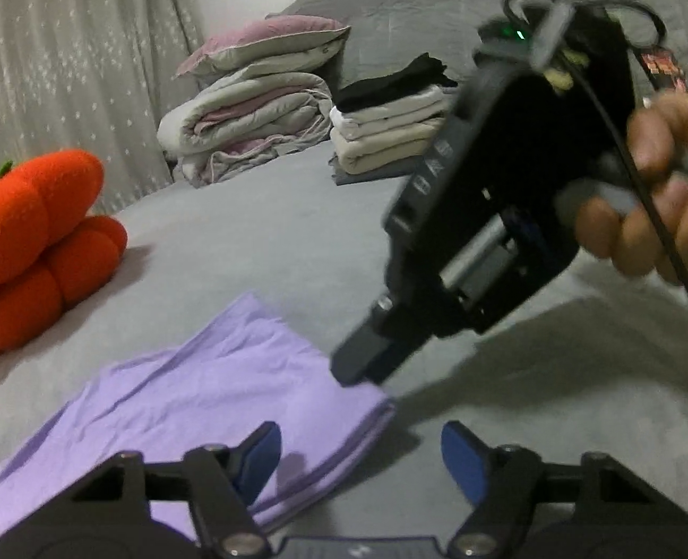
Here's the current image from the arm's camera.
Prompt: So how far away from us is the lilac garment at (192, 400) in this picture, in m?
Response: It's about 0.218 meters away.

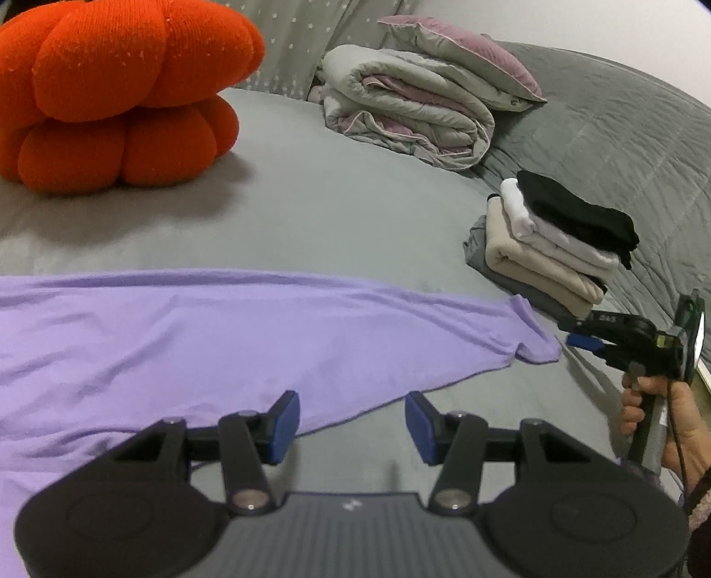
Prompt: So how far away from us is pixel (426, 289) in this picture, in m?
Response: It's about 0.377 meters away.

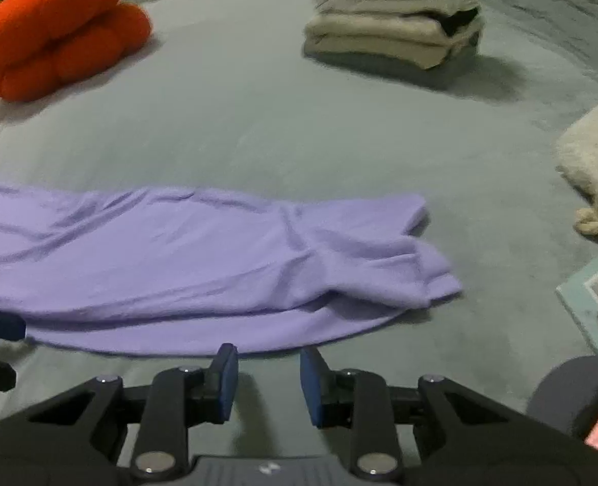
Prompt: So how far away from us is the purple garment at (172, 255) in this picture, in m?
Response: It's about 0.226 meters away.

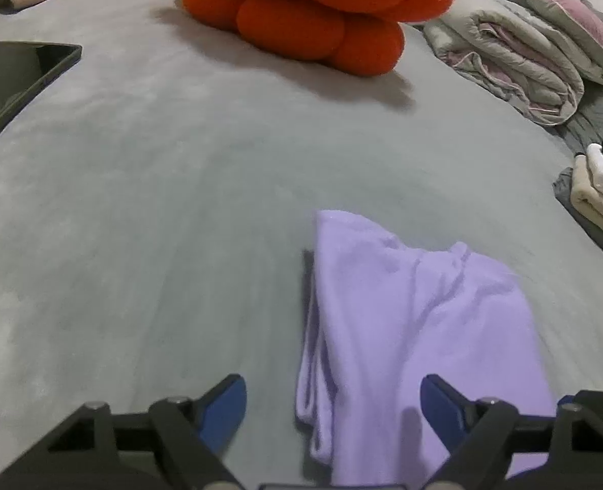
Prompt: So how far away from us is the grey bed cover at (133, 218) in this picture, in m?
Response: It's about 0.196 meters away.

